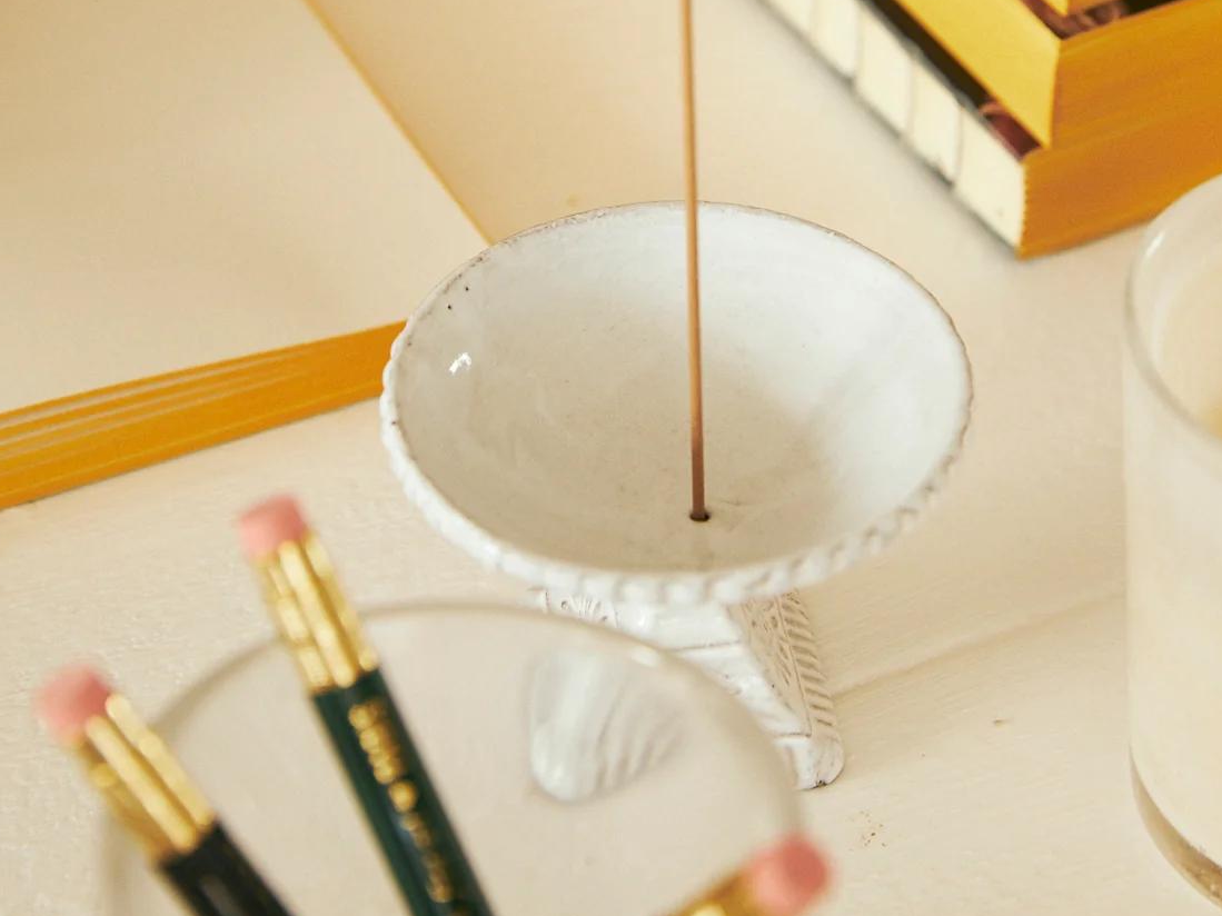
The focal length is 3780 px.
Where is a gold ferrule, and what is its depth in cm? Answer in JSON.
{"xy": [143, 782], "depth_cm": 47.9}
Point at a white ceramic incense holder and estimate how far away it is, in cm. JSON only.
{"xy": [611, 430], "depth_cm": 61.3}
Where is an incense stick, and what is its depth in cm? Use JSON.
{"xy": [691, 177], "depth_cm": 59.7}
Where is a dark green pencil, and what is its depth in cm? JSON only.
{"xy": [386, 768], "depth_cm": 49.1}
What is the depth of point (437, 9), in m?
0.809
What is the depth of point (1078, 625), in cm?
65.3
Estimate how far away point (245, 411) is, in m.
0.692
